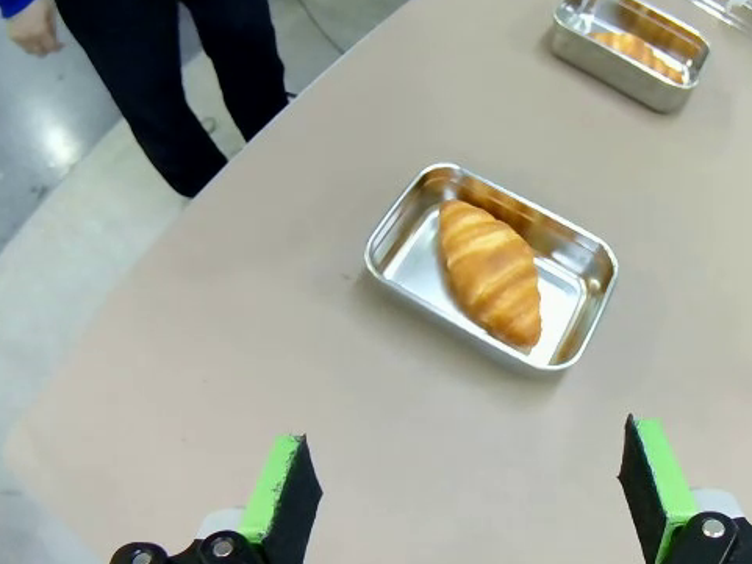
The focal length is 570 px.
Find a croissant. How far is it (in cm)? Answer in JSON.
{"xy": [493, 275], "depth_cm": 44.8}
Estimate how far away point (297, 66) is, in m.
1.802
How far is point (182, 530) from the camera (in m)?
0.366
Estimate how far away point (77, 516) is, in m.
0.354
